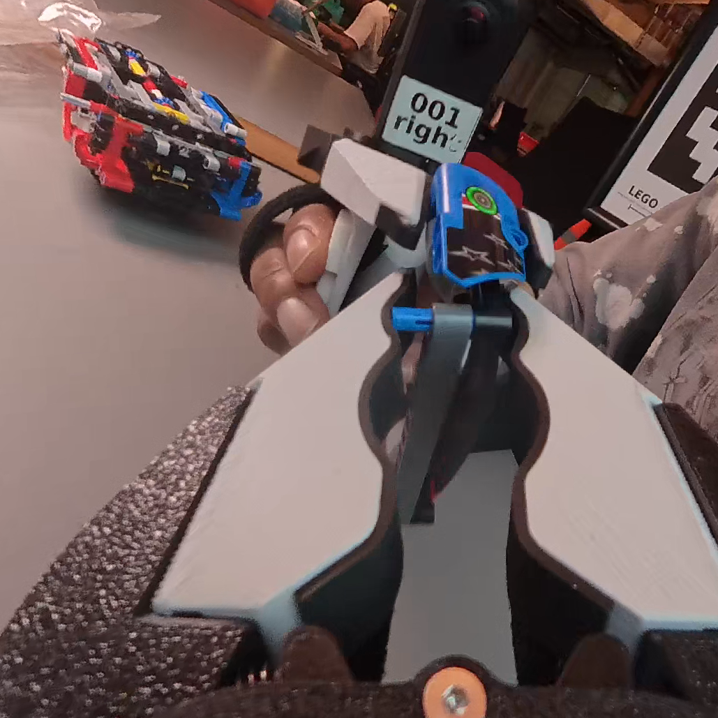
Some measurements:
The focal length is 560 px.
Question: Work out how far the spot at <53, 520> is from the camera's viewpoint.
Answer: 8.5 inches

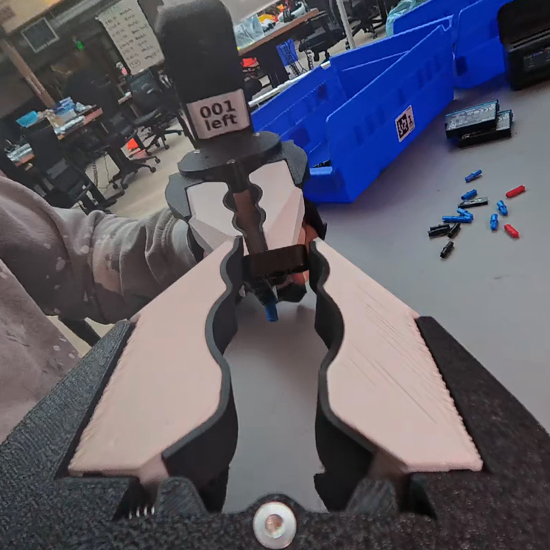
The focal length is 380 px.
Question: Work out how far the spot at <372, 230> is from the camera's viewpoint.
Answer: 15.1 inches

